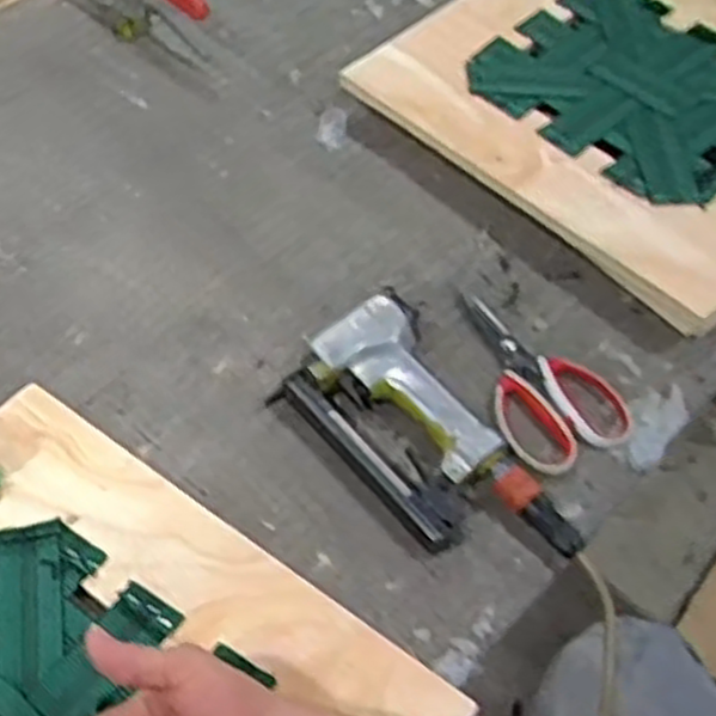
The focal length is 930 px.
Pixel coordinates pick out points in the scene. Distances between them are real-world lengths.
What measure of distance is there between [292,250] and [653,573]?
718mm

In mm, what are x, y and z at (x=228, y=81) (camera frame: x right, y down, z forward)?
(-138, -293, 998)

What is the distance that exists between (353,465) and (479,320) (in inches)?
7.16

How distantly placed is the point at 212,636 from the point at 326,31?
68.2 cm

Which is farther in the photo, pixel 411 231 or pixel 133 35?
pixel 133 35

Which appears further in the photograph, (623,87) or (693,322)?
(623,87)

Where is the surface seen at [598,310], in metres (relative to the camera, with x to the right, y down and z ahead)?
(0.206, -0.041, 0.833)

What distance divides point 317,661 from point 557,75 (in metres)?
0.611

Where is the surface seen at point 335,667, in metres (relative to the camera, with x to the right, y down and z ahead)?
(-0.015, 0.206, 0.614)

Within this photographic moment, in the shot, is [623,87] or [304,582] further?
[623,87]

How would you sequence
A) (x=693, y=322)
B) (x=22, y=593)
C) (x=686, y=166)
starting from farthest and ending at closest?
(x=686, y=166) > (x=693, y=322) > (x=22, y=593)

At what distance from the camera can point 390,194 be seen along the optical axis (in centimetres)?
89.4

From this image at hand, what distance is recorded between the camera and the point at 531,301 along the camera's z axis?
84.1 cm

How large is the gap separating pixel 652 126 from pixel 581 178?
0.368ft

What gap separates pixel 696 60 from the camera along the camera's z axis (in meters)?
0.961

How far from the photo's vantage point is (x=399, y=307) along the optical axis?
765mm

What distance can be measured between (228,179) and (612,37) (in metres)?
0.414

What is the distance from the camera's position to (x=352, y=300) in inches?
32.42

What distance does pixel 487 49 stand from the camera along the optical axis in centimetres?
95.8

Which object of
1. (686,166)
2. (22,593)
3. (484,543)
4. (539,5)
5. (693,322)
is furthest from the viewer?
(539,5)

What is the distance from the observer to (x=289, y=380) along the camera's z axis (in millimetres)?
735

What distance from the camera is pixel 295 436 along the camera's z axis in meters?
0.731

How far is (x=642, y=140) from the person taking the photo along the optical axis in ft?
2.934
